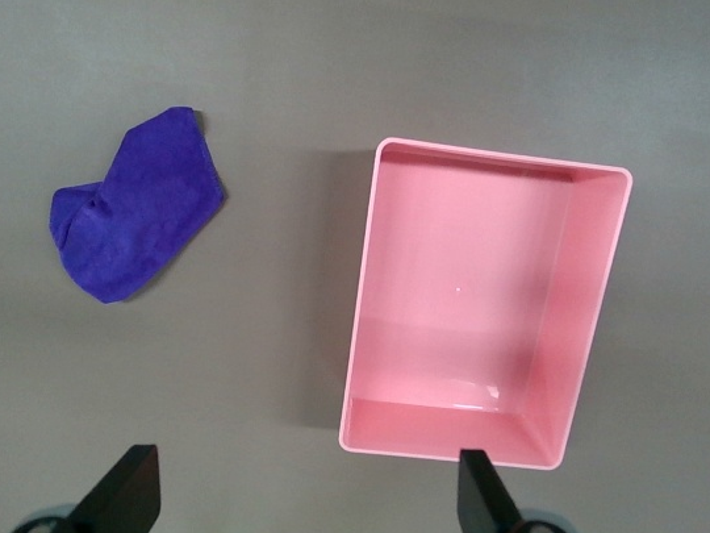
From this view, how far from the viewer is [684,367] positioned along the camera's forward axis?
2.061 ft

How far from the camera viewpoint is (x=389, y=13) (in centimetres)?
52.8

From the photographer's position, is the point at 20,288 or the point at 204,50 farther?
the point at 20,288

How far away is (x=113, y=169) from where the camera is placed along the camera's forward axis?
20.83 inches

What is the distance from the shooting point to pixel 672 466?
2.165 ft

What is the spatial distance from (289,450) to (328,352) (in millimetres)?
144

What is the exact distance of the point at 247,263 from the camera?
0.58 metres

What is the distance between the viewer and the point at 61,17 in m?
0.52

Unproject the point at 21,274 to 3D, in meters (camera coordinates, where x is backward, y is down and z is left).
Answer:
(-0.580, 0.009, 0.387)

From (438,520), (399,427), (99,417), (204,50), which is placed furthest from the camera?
(438,520)

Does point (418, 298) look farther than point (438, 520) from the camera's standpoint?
No

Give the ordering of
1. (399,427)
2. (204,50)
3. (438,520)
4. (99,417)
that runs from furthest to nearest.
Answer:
1. (438,520)
2. (99,417)
3. (399,427)
4. (204,50)

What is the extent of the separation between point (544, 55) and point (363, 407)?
17.37 inches

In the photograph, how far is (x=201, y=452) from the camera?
63.8cm

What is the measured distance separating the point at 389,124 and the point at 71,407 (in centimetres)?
51.3

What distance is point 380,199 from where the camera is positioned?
1.868ft

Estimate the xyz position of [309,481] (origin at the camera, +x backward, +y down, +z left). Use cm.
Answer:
(-65.2, 27.7, 5.9)

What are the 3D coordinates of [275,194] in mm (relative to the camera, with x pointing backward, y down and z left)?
(-567, -80, 89)

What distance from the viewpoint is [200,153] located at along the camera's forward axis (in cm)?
55.1

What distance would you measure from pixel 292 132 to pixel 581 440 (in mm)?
522

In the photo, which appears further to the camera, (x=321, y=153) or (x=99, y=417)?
(x=99, y=417)

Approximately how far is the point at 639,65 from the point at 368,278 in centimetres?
37.1

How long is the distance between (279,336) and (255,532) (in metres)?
0.28
